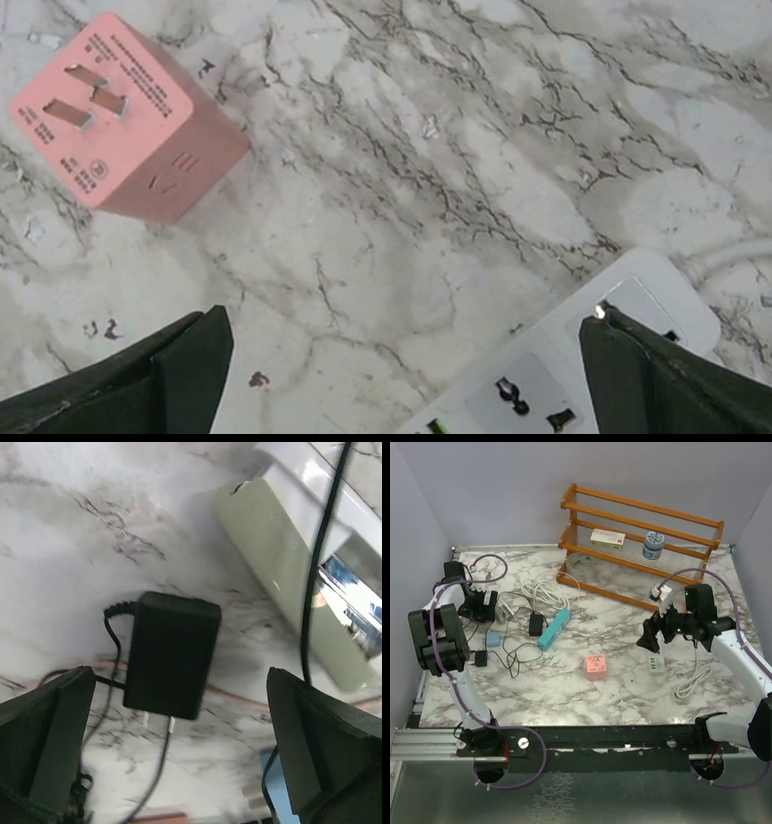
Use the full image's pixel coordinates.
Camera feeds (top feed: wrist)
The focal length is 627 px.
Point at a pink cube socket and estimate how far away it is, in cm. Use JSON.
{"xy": [119, 123], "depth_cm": 24.3}
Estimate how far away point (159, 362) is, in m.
0.112
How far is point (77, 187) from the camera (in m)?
0.242
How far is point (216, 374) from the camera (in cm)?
14.3
